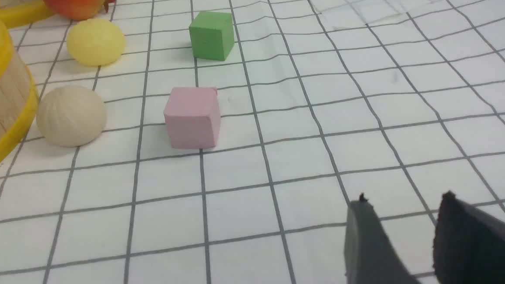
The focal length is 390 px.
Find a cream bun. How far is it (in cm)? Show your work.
Location: (71, 115)
Edges: (71, 85), (71, 147)
Apparent span = 147 − 85 = 62 px
Real span ≈ 4.8 cm
Distance from the camera = focal length × real span ÷ apparent span = 390 × 4.8 ÷ 62 = 30.2 cm
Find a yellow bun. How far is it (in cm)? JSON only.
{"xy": [95, 42], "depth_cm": 37.6}
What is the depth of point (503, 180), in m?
0.259
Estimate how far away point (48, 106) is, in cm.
29.6
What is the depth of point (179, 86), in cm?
36.4
